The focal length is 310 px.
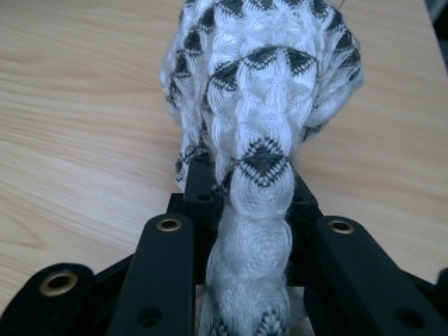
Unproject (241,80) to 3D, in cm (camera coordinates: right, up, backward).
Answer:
(0.4, 2.2, -7.5)

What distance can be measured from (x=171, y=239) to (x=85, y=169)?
0.125 metres

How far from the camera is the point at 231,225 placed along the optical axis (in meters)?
0.073

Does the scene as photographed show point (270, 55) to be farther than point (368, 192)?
No

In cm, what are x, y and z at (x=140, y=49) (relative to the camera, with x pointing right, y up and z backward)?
(-7.1, 10.0, -25.4)

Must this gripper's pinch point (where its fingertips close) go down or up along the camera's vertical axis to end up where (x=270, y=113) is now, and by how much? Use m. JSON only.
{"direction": "up", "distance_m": 0.019}

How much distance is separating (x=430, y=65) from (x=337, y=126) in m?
0.145

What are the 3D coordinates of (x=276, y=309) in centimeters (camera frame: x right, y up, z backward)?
(1.1, -3.1, -6.6)

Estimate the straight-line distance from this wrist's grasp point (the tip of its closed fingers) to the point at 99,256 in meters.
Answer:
0.079

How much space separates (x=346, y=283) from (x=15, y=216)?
0.521 feet

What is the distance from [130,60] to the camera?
0.795ft

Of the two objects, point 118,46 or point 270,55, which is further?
point 118,46

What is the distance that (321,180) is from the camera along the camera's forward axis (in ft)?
0.611

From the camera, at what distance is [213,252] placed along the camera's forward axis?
0.256 ft

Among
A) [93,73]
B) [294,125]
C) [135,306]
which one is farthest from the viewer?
[93,73]

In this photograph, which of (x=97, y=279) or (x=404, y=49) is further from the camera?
(x=404, y=49)

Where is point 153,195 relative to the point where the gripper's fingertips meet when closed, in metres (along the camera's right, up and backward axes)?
(-0.044, -0.009, -0.054)

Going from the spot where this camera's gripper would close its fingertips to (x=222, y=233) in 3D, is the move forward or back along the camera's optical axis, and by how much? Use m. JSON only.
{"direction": "back", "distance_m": 0.036}

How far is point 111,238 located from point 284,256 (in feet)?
0.347

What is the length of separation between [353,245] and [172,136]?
0.479 ft

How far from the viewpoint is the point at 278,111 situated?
7.3cm

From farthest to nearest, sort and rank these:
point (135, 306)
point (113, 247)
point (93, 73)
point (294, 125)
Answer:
point (93, 73), point (113, 247), point (294, 125), point (135, 306)

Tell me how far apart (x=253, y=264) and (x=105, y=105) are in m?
0.176

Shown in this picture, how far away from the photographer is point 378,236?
0.167m

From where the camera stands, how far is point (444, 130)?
22.8cm

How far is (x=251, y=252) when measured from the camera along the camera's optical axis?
6.9cm

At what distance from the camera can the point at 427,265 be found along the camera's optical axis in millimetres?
159
